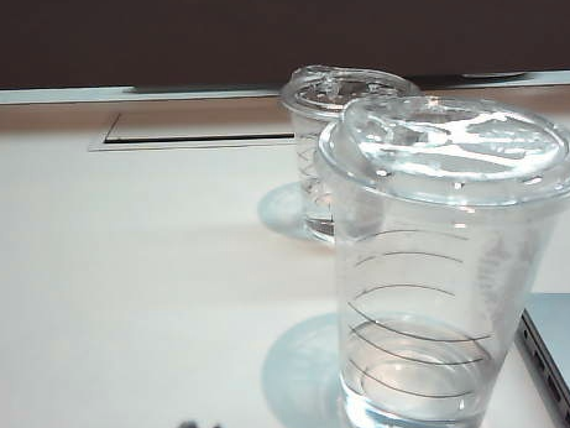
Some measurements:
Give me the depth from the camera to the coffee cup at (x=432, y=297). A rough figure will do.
Around 20 cm
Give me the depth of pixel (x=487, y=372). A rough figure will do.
Around 23 cm
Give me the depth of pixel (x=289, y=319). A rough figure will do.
Around 35 cm
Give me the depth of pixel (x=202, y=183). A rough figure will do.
Around 51 cm
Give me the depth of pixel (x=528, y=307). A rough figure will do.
Around 32 cm
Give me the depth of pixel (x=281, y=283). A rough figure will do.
Around 38 cm
